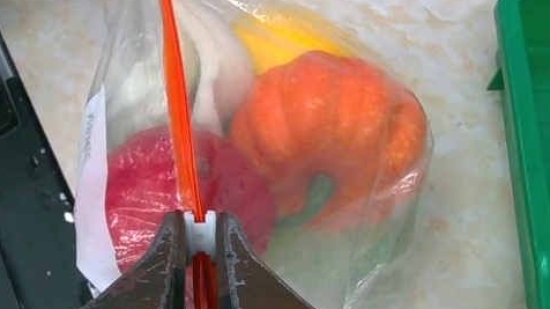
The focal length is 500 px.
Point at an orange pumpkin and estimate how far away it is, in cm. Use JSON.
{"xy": [329, 120], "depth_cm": 18.6}
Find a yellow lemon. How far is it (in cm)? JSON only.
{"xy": [282, 34], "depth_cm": 20.3}
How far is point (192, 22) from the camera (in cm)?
18.3
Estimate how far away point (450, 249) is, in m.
0.317
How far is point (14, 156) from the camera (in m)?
0.404
